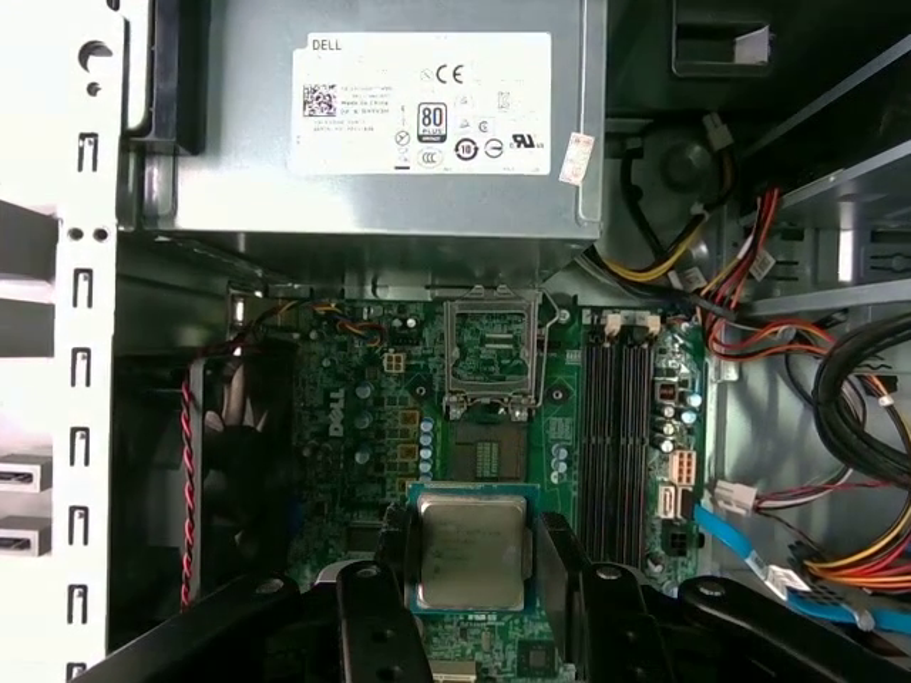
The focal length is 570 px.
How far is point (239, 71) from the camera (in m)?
0.169
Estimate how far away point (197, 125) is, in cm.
16.8
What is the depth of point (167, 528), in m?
0.169
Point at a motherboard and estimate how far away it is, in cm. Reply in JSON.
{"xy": [460, 419], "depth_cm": 30.9}
